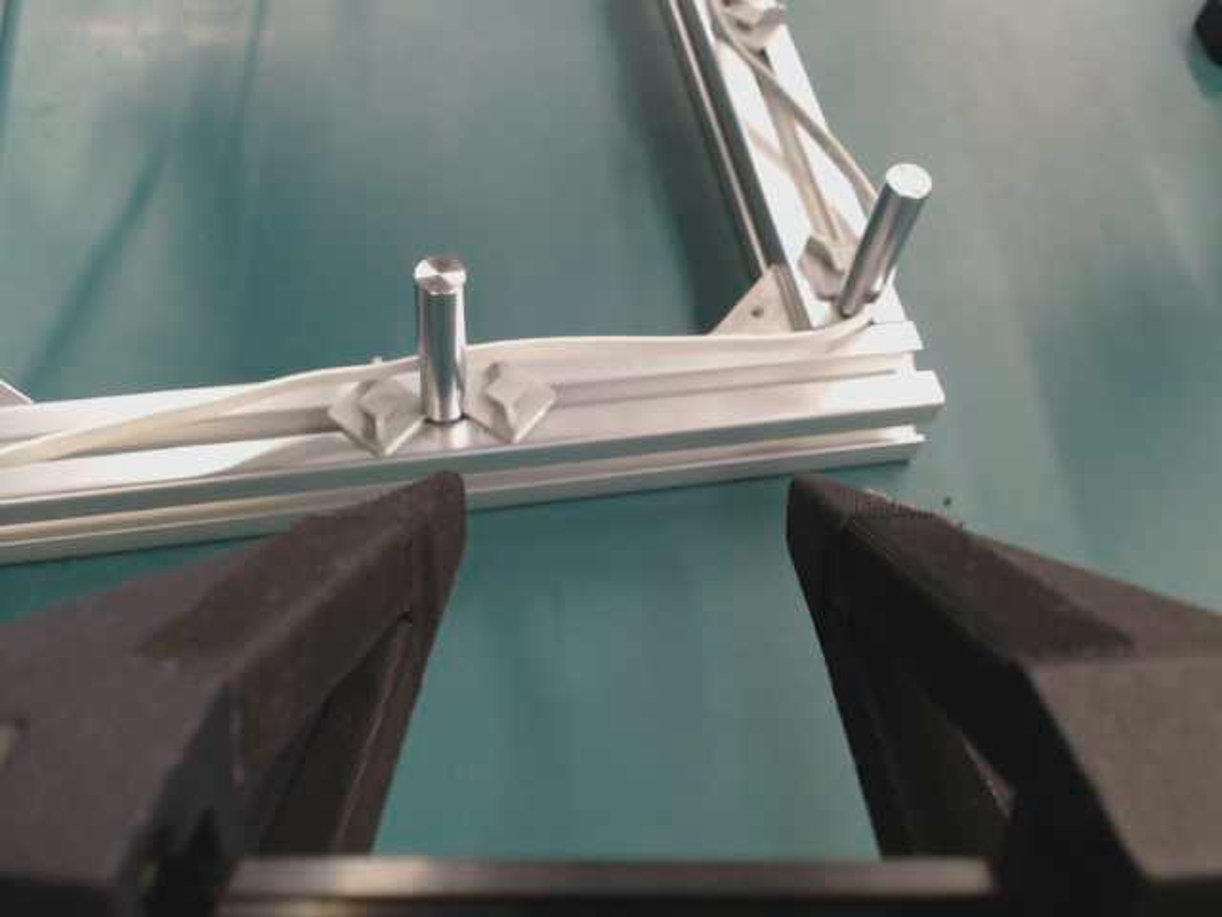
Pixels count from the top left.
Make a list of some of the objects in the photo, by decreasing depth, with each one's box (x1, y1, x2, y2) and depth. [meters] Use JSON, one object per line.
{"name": "white cable", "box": [708, 0, 876, 212], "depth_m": 0.387}
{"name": "aluminum profile frame", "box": [0, 0, 943, 564], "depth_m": 0.341}
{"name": "metal cylindrical peg", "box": [836, 164, 932, 317], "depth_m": 0.310}
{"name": "white cable", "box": [0, 309, 871, 468], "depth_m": 0.307}
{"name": "metal cylindrical peg", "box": [414, 256, 466, 422], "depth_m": 0.277}

